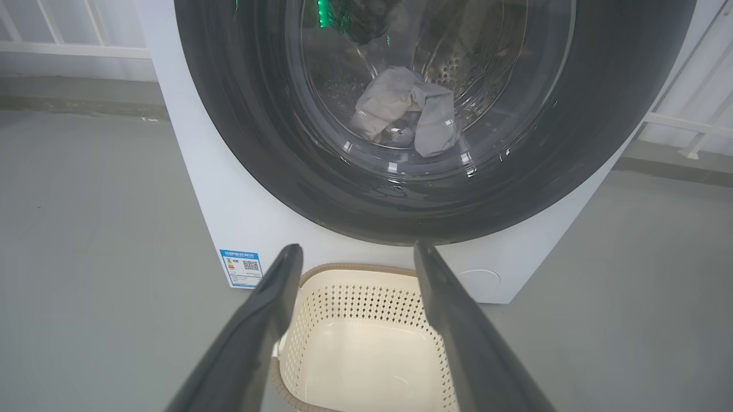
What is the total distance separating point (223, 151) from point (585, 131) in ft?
1.360

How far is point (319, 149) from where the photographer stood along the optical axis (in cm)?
33.4

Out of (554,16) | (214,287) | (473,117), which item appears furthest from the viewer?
(214,287)

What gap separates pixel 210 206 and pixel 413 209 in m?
0.291

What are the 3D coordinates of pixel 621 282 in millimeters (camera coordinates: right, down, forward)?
(618, 201, 644)

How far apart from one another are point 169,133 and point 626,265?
4.519ft

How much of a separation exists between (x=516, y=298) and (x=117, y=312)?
0.775 m

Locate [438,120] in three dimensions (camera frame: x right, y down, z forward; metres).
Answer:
(0.102, -0.107, 0.380)

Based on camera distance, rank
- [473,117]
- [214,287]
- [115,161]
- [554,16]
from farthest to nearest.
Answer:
[115,161]
[214,287]
[473,117]
[554,16]

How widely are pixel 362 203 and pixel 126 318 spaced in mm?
482

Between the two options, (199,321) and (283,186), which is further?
(199,321)

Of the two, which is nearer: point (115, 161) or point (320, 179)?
point (320, 179)

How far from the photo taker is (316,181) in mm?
342

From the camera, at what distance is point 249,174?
367mm

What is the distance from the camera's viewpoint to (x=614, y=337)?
0.528 meters

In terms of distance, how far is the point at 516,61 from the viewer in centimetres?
31.9

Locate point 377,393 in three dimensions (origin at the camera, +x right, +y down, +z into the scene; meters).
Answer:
(0.021, 0.307, 0.433)

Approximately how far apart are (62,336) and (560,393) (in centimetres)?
83.9

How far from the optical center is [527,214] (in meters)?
0.353

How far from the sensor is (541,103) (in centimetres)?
30.2

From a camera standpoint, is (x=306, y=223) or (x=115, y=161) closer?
(x=306, y=223)

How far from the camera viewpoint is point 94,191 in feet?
2.236

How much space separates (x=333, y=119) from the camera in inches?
14.79
